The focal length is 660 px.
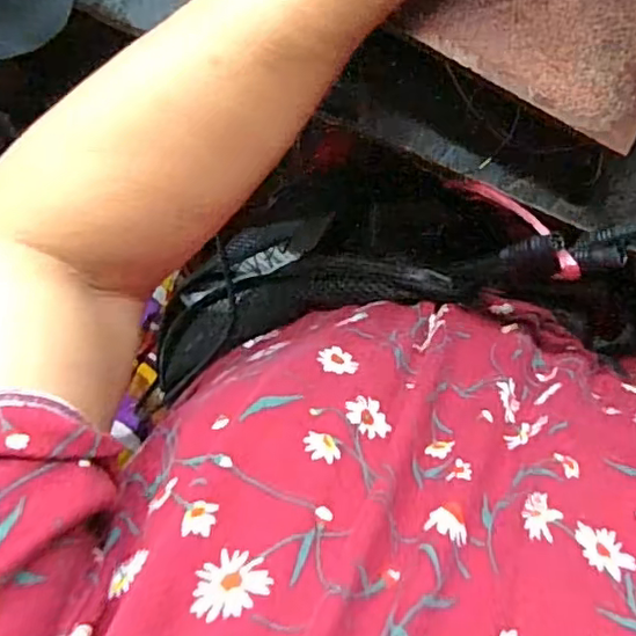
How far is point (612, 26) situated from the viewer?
0.26 meters

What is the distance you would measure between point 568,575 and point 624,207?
0.594ft

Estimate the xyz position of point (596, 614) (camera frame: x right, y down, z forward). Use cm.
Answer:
(8.4, 8.4, 20.7)

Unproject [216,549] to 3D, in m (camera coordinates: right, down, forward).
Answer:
(-0.025, 0.059, 0.202)

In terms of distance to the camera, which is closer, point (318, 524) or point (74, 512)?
point (74, 512)

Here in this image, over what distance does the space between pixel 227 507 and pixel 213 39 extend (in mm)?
156

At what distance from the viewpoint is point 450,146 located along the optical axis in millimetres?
318

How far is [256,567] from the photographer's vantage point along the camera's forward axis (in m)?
0.20

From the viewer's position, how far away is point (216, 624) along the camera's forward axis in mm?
187

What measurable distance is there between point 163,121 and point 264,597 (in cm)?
15.2

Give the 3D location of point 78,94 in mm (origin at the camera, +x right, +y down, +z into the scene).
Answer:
(-86, -83, 240)

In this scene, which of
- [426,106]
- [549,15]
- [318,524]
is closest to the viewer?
[318,524]

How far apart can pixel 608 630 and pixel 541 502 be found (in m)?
0.04

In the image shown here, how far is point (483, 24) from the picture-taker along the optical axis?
0.874 feet

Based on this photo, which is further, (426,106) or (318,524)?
(426,106)

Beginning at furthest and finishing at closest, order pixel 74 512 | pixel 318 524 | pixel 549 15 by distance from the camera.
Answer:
pixel 549 15, pixel 318 524, pixel 74 512

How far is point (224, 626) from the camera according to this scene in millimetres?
186

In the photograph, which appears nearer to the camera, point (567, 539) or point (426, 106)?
point (567, 539)

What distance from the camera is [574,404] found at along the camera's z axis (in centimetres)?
29.4

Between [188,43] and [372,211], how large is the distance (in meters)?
0.22

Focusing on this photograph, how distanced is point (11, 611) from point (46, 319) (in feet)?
0.31

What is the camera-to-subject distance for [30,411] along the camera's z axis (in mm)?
198

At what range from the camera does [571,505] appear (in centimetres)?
23.4
